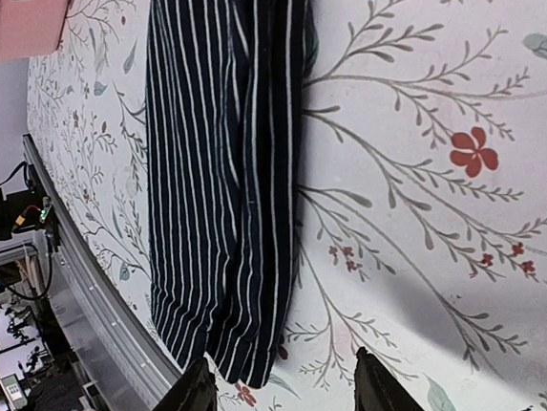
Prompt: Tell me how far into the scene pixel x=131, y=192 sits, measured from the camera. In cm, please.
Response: I'd say 21.4 cm.

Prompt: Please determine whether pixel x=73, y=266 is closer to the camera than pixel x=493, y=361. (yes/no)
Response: No

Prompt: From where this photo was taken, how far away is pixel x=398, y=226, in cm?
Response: Depth: 9.9 cm.

